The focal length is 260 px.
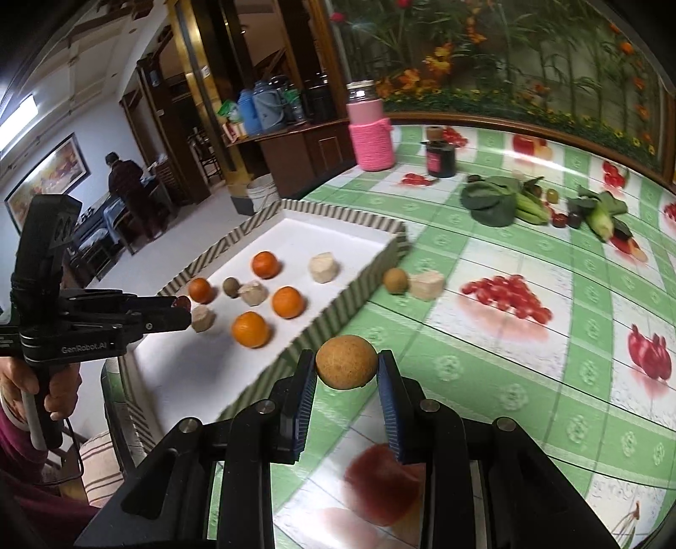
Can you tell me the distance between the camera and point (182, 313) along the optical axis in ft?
0.58

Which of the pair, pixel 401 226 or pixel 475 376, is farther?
pixel 401 226

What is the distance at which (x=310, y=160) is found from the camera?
137.6cm

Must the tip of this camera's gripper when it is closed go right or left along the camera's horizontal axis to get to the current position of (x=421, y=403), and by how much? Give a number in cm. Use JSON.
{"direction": "right", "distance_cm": 2.3}

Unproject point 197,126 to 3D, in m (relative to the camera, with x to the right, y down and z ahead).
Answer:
(-2.659, -2.944, 3.423)

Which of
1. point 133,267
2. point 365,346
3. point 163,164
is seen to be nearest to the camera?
point 365,346

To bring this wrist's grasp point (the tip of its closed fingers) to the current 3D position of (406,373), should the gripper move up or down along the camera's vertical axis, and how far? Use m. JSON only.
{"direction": "down", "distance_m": 0.027}

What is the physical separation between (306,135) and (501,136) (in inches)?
45.99

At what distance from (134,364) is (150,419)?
10.7 centimetres

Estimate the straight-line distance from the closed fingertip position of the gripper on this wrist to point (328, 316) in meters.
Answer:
0.08

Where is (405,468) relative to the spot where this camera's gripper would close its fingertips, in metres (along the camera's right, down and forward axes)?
(0.038, 0.079, 0.006)

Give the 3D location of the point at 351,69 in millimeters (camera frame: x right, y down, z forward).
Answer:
(38, -1223, 1046)

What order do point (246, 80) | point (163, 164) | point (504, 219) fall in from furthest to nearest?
point (163, 164) → point (246, 80) → point (504, 219)

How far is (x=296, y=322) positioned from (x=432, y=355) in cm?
12.8

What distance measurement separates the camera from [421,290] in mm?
229

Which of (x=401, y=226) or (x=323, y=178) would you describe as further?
(x=323, y=178)

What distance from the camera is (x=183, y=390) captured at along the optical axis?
20.9cm

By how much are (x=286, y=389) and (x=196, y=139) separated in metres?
4.82

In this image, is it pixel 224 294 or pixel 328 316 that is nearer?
pixel 328 316

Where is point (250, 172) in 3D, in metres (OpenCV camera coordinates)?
(-0.783, -0.981, 1.892)

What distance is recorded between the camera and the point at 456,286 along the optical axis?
0.24m

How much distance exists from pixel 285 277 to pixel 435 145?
0.34 m

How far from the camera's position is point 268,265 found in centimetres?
28.8

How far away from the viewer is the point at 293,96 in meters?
1.26

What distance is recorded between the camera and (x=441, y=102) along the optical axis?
0.94m

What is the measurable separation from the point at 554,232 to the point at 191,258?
94.95 inches

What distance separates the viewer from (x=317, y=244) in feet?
1.08
